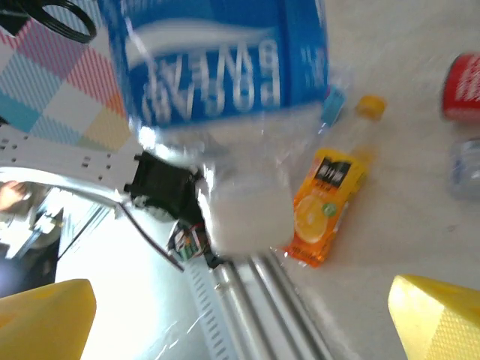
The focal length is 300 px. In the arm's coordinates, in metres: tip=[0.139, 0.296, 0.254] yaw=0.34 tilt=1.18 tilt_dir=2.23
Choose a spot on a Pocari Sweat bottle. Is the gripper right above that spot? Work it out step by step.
Pocari Sweat bottle: pixel (222, 79)
Spot straight below the gripper: (416, 351)
Offset right in the picture ≈ 0.031 m (measured in the arm's xy plane; from this camera angle, the point appears left of the landing spot)
Offset up in the picture ≈ 0.034 m
Picture right, in the arm's axes = (cos(yaw), sin(yaw)) = (cos(0.34), sin(0.34)) = (0.943, 0.333)
Picture up, in the arm's axes = (-sin(yaw), cos(yaw)) = (-0.333, 0.943)
Move = offset right · picture right + offset up · picture up = 0.031 · (0.943, 0.333) + 0.034 · (-0.333, 0.943) = (0.018, 0.042) m
Target = tip + move = (0.139, 0.296) + (0.018, 0.042) = (0.157, 0.338) m
Length of the move = √(0.018² + 0.042²) = 0.046 m
Lined up (within 0.02 m)? 0.046 ≥ 0.02, so no
